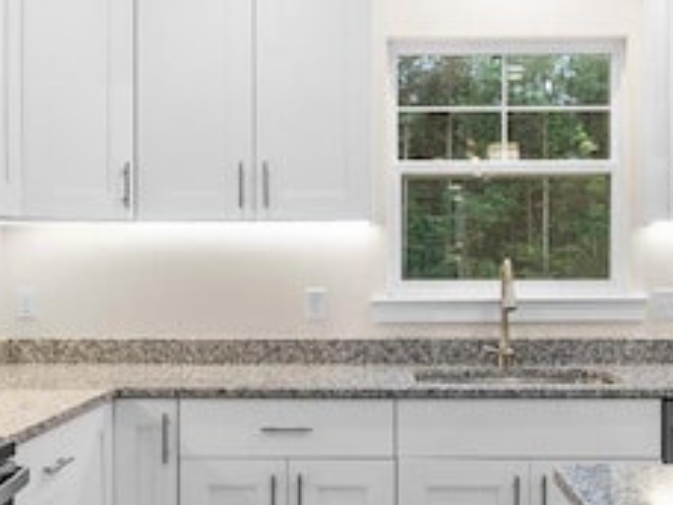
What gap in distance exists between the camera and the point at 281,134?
138 inches

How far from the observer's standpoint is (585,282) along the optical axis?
3.84 meters

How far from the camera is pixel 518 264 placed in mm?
3863

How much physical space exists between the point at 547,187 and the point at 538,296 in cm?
43

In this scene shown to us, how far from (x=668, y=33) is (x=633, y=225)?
73 centimetres

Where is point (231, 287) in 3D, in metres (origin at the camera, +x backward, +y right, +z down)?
(-3.80, -0.38, 0.13)

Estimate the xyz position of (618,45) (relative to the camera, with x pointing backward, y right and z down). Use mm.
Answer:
(-3807, 1071, -781)

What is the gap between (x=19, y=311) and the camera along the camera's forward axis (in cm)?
379

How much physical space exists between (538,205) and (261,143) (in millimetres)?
1107

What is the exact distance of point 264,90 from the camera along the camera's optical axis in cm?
351

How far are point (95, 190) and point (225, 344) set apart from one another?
2.47 ft

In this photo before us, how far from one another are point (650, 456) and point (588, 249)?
0.99 metres

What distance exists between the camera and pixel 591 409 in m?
3.11

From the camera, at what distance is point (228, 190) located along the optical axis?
3517 millimetres

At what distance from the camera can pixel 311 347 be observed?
3.77 m

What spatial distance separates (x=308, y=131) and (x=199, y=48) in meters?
0.47

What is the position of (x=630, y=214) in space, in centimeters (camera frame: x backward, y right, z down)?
(-378, 111, -14)

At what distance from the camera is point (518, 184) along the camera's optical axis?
153 inches
